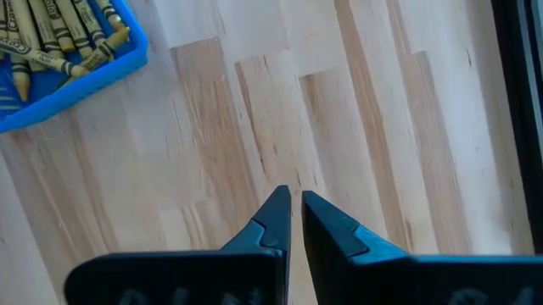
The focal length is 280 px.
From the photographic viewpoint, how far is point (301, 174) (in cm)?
22.6

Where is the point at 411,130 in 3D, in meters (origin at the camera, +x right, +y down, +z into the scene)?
(0.116, -0.020, 0.237)

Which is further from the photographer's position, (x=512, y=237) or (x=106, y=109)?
(x=512, y=237)

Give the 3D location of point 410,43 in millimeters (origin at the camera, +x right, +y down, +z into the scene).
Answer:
(113, -92, 230)

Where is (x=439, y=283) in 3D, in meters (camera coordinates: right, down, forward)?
(0.022, 0.017, 0.036)

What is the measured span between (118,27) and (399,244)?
281 millimetres

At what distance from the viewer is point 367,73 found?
22.7cm

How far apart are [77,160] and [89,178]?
0.01 metres

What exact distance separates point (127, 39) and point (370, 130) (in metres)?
0.20

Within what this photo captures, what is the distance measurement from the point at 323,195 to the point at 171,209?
122 mm

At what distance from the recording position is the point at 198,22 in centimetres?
20.5

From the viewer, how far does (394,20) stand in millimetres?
227

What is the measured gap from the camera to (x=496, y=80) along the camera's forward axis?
9.62 inches

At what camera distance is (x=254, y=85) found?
0.21 m

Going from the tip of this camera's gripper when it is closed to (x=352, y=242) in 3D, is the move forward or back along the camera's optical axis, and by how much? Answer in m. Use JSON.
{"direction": "back", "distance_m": 0.045}

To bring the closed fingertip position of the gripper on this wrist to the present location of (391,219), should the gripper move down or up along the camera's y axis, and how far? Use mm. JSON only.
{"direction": "down", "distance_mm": 40}

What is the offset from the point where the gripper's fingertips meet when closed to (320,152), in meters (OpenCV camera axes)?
(0.026, -0.018, 0.118)

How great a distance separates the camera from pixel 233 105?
214mm

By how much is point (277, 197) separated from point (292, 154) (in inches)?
5.13

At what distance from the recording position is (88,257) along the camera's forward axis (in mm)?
207

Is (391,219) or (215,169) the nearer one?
(215,169)

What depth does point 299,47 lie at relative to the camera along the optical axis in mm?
217

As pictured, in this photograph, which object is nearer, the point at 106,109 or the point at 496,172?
the point at 106,109

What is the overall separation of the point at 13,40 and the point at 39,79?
0.084ft

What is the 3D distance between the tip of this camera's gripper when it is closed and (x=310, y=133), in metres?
0.12
